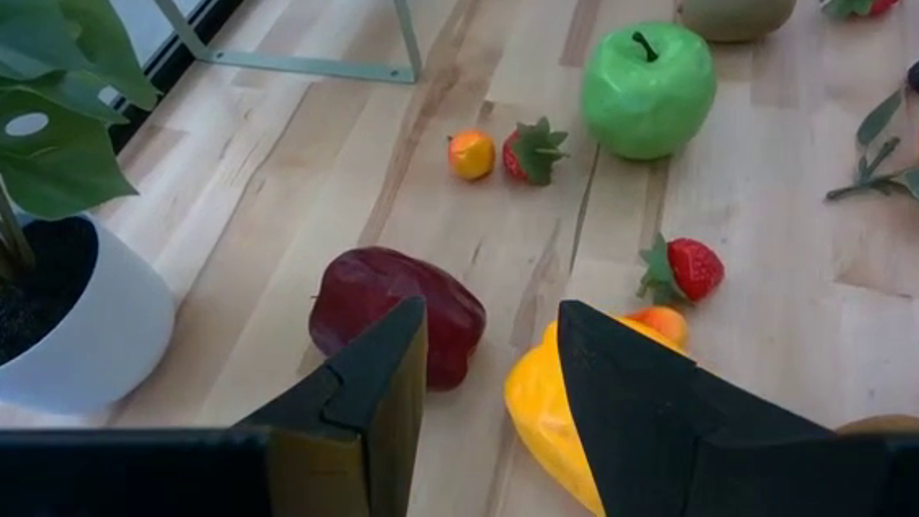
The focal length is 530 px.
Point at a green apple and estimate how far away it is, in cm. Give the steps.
Position in the image: (648, 89)
Endpoints: (649, 23), (649, 157)
Size in the image = 157 − 23 = 134 px
Actual size ≈ 7.7 cm
Depth = focal length × actual size ÷ size in the image = 530 × 7.7 ÷ 134 = 30.5 cm
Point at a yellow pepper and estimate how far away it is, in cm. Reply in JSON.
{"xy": [535, 395], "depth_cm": 20.7}
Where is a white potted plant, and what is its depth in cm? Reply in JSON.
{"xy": [44, 306], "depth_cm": 25.2}
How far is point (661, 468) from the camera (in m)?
0.07
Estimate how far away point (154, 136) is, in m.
0.42
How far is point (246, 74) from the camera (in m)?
0.45
